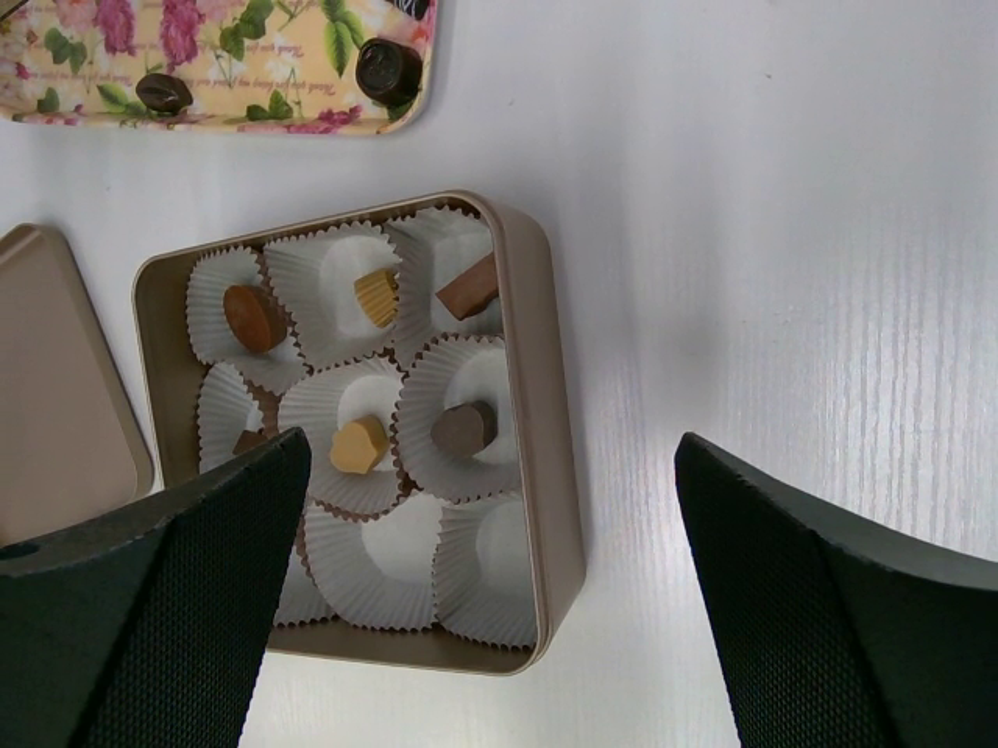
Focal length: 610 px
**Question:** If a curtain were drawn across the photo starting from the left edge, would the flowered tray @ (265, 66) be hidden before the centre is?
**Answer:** yes

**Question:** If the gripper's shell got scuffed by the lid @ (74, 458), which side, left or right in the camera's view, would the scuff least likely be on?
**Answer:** right

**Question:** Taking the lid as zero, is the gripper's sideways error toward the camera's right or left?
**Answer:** right

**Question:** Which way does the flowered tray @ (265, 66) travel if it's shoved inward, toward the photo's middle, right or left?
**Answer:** right

